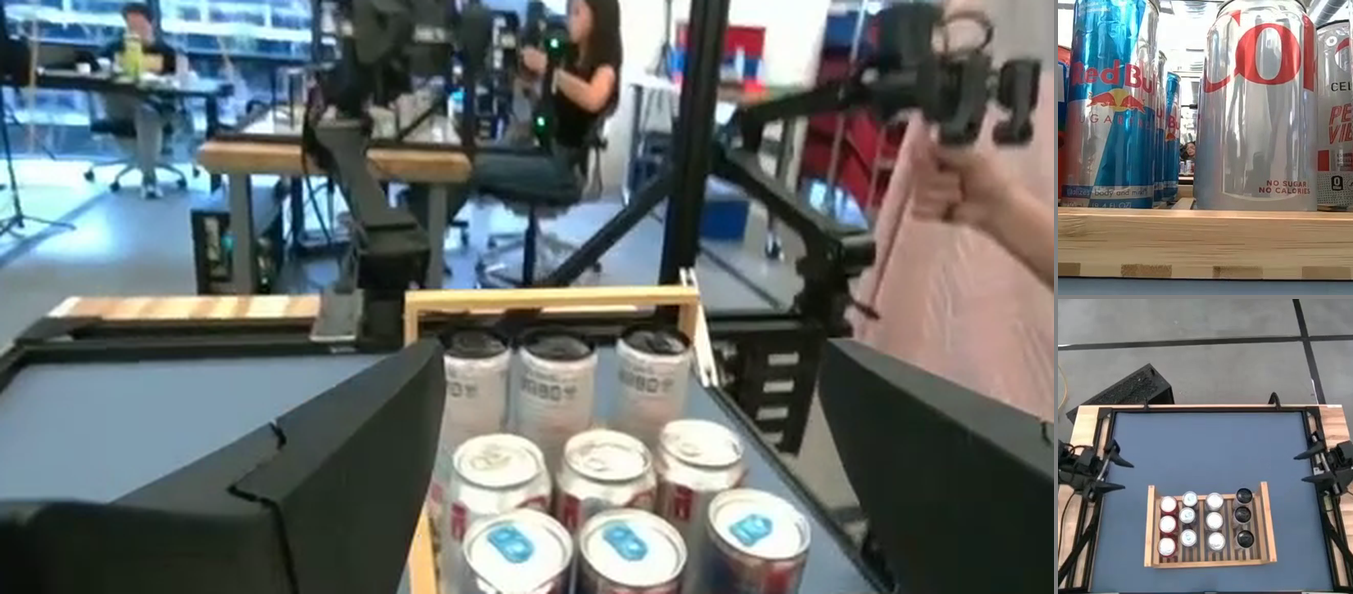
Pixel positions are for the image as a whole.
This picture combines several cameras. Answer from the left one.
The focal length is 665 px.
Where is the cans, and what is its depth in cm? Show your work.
Pixel: (607, 493)
Edges: (558, 489), (651, 459)
Size in the image = sqrt((651 - 558)^2 + (489 - 459)^2) = 98 px
True size: about 5.7 cm
Distance from the camera = focal length * true size / size in the image = 665 * 5.7 / 98 = 38.7 cm
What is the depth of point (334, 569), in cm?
6.9
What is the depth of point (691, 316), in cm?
55.6
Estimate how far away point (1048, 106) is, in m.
1.47
